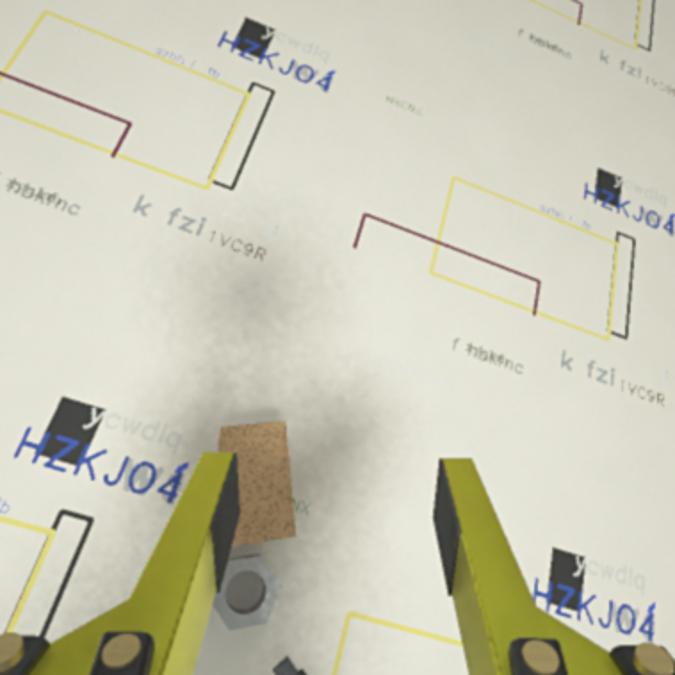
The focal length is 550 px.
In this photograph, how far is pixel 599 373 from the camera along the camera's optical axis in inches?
18.49

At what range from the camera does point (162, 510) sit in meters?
0.362

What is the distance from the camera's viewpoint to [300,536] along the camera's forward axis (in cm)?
37.6

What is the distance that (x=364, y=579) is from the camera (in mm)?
377

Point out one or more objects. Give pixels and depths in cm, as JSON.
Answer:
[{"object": "box", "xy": [260, 481], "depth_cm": 30.7}, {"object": "nut", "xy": [259, 608], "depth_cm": 33.9}]

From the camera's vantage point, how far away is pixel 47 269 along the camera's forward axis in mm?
392

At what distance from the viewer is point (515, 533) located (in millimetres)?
410

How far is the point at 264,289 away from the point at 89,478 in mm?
175

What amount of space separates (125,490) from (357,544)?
15.8 centimetres

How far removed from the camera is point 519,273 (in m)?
0.482

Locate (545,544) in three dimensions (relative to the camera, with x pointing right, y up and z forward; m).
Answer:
(0.157, -0.156, 0.413)

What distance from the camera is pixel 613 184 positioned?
0.540 metres

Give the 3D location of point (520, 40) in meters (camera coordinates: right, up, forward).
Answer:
(0.194, 0.314, 0.572)
